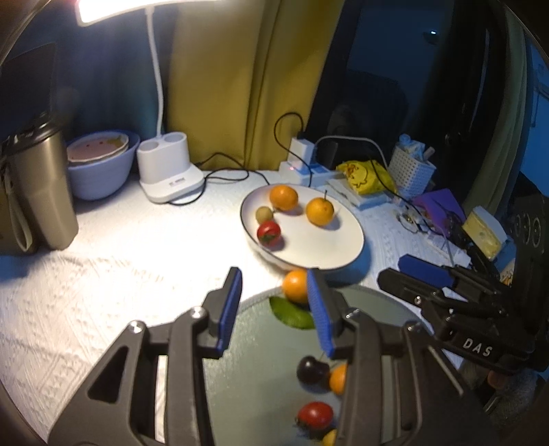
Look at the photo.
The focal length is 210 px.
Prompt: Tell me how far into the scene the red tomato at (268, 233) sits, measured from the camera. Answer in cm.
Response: 25.3 centimeters

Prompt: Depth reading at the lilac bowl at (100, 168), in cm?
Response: 20.6 centimeters

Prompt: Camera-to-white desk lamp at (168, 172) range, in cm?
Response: 31.1 centimeters

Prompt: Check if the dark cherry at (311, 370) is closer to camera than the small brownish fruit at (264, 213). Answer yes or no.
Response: Yes

